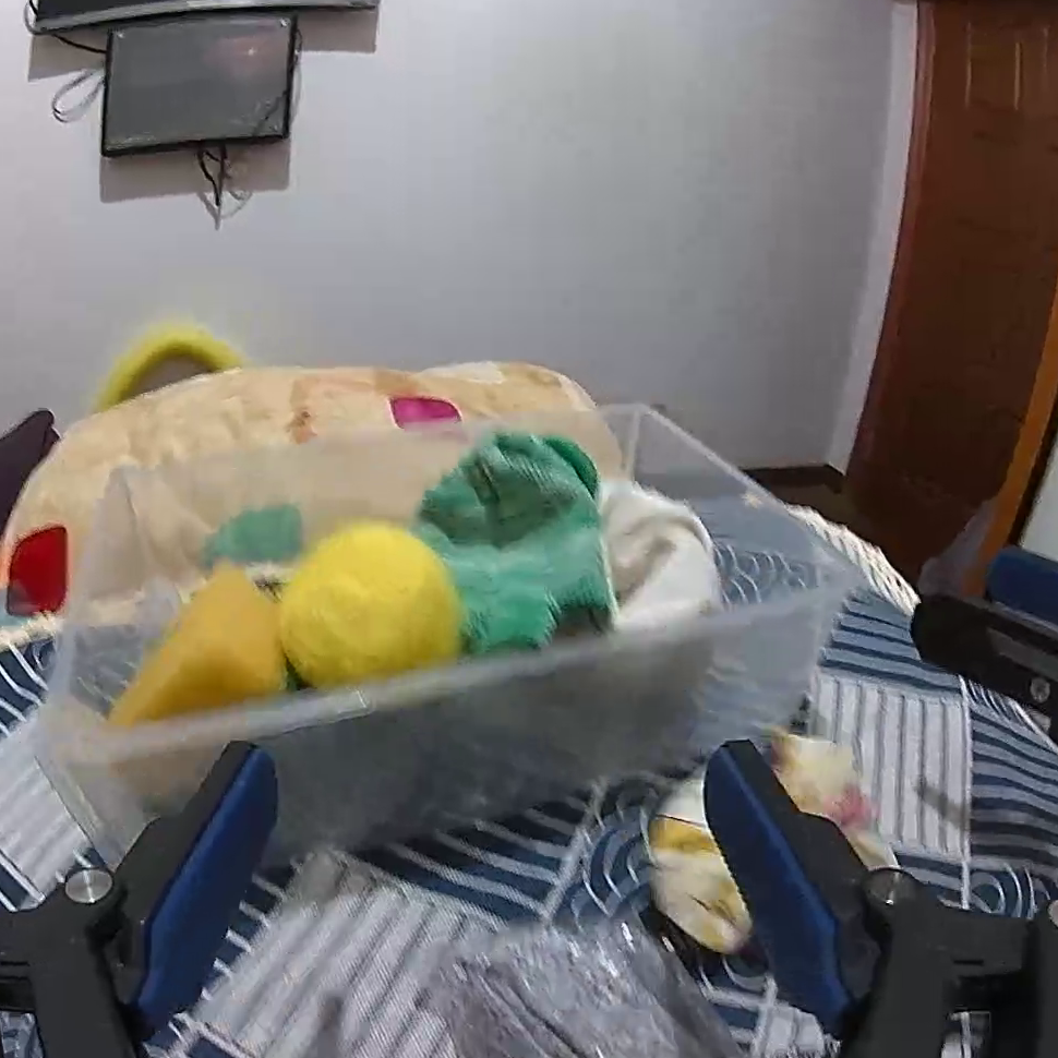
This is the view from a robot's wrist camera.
To set a cup down as far from the yellow felt ball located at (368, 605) as possible, which side of the image should it go on, left or right? right
Should a person facing the camera turn right to look at the yellow felt ball? yes
